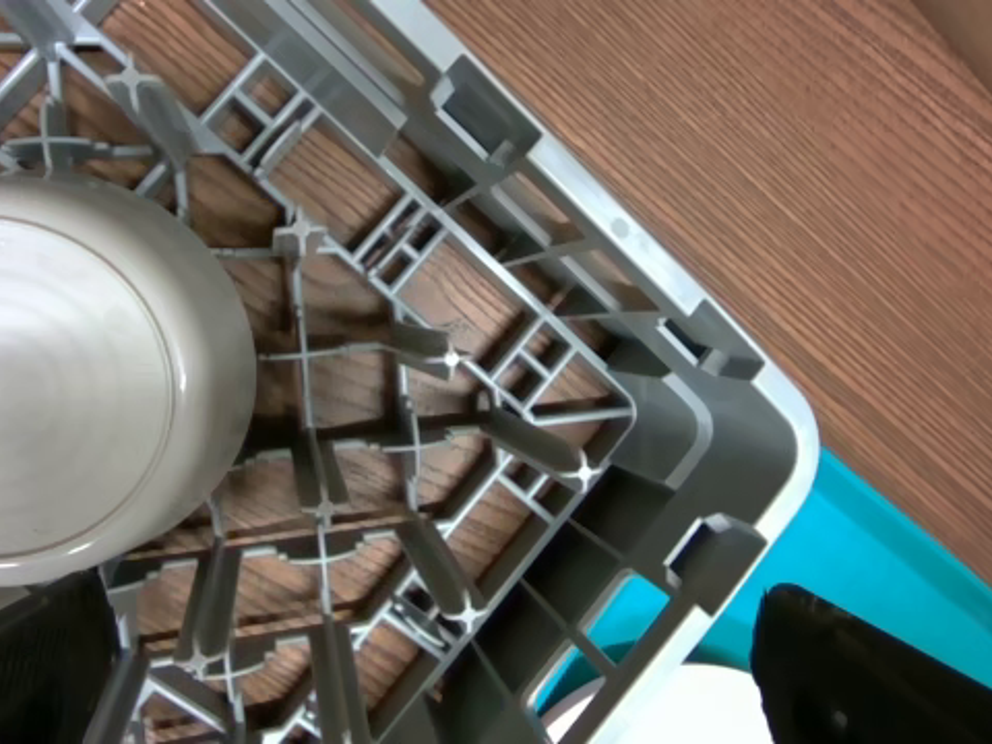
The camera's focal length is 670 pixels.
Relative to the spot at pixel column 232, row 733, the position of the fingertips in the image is higher.
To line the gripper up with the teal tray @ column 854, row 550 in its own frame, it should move 8 in to the right and 6 in down.
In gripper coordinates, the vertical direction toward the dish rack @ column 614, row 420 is down.
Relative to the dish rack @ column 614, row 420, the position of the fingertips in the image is lower.
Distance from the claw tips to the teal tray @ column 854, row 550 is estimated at 13 in.
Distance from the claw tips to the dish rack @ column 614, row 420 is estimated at 8 in.
